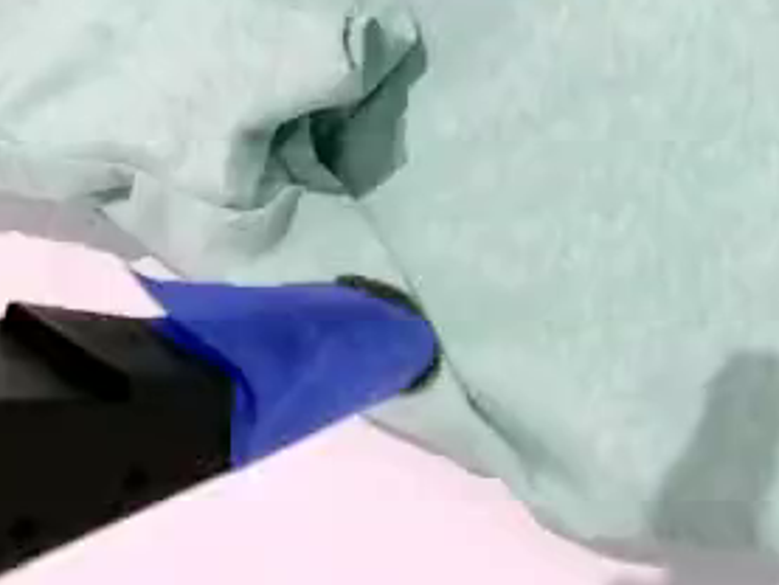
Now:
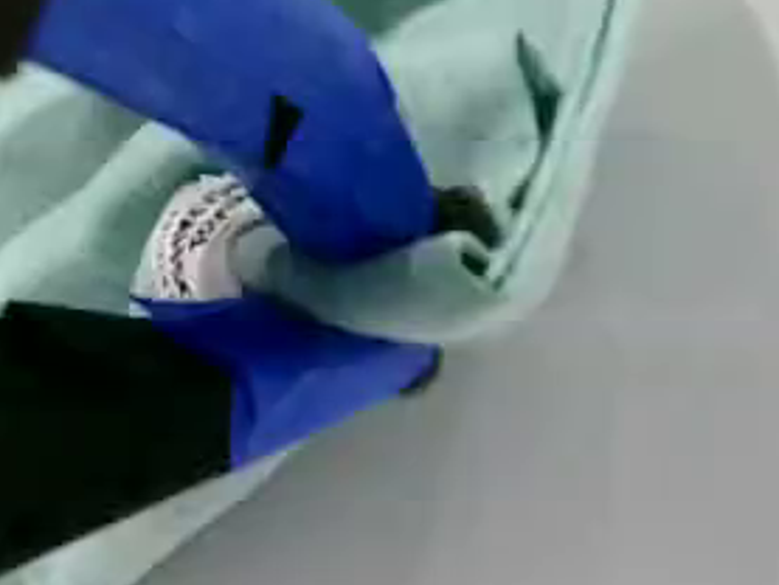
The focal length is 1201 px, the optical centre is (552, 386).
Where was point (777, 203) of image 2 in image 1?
out of view
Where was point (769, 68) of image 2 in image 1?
out of view
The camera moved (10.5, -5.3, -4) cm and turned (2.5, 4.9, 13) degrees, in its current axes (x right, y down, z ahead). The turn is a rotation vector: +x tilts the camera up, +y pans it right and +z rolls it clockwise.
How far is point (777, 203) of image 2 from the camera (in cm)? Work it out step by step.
Same point in image 1: out of view, so can't triangulate
Depth ~ 14.6 cm
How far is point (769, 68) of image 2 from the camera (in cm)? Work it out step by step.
Same point in image 1: out of view, so can't triangulate
Depth ~ 14.8 cm
